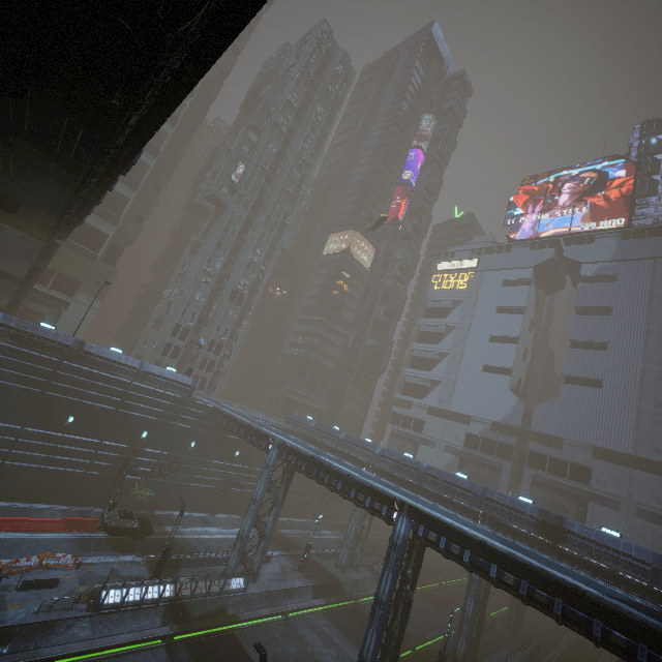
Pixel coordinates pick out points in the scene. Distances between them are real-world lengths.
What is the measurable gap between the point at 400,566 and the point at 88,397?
29.9m

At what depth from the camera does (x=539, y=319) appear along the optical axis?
6812 centimetres

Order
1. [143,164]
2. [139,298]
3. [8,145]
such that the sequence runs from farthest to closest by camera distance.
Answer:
[139,298] > [143,164] > [8,145]

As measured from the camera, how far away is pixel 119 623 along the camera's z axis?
20.2 meters

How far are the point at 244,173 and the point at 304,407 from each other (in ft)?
149

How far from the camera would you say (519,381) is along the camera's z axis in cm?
6250

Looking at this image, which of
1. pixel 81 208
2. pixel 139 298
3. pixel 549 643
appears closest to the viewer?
pixel 81 208

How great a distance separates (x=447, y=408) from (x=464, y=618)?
123 ft

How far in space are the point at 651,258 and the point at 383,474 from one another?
5352cm

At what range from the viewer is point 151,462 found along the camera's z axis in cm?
3478

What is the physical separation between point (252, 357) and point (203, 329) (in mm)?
23530

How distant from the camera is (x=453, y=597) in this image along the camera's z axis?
4422cm

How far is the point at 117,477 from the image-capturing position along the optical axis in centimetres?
3203

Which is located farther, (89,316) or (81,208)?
(89,316)

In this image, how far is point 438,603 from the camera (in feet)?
133

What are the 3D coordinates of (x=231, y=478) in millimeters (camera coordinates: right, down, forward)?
(-12034, 17771, 39906)

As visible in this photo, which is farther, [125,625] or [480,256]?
[480,256]

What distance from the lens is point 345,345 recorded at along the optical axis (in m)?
75.8

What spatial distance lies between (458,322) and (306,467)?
52.2m

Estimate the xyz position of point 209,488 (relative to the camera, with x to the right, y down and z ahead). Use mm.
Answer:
(-14469, 18780, 39406)

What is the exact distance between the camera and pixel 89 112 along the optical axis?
8562 millimetres

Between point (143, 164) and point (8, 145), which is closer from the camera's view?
point (8, 145)

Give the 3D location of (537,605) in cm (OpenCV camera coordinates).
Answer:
(934, 1243, 1498)
